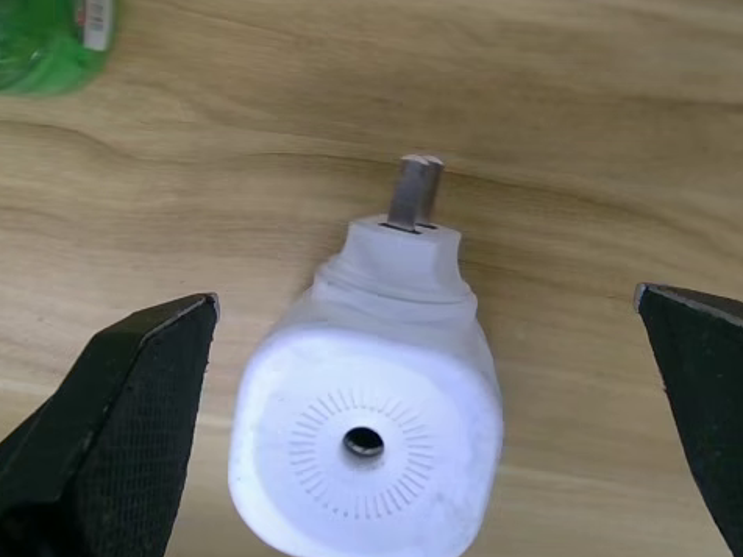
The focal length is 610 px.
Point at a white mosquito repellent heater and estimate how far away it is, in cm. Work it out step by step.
Pixel: (369, 426)
Opposite edges: (269, 336), (498, 389)
Size in the image = sqrt((498 - 269)**2 + (389 - 336)**2) = 235 px
Actual size ~ 4.4 cm
Distance = focal length * actual size / size in the image = 610 * 4.4 / 235 = 11.4 cm
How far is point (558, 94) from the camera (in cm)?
14.7
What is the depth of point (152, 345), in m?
0.08
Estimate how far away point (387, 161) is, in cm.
15.2
